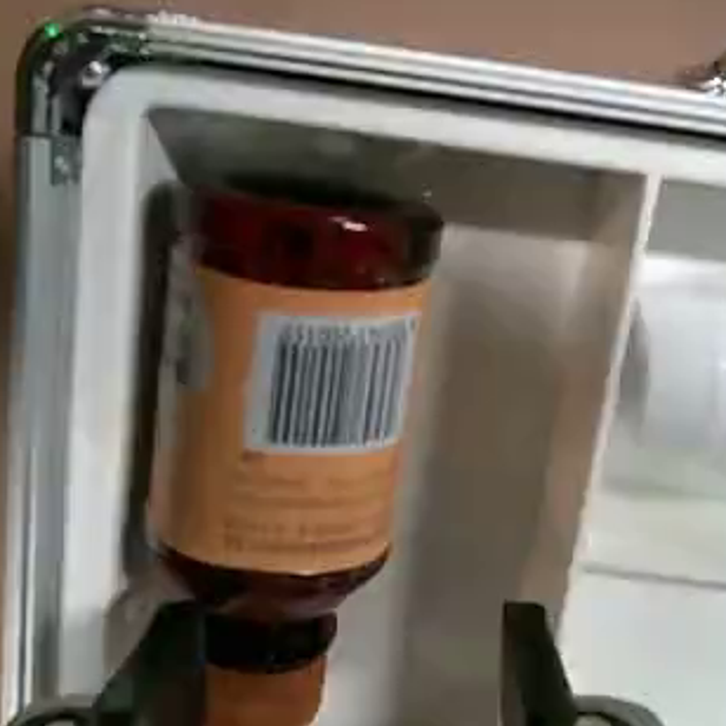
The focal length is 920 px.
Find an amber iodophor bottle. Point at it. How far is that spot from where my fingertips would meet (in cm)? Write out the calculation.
Where the fingertips would meet: at (358, 644), depth ≈ 15.6 cm
Amber iodophor bottle: at (295, 276), depth ≈ 13.1 cm
Forward = object depth - fingertip depth = 13.1 - 15.6 = -2.5 cm
Right of the fingertips ≈ -0.8 cm
Down from the fingertips ≈ -6.1 cm
Distance = sqrt(forward^2 + right^2 + down^2) = sqrt((-2.5)^2 + (-0.8)^2 + (-6.1)^2) = 6.6 cm
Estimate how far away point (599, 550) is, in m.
0.179
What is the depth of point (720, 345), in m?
0.146
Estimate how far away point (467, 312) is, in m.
0.172
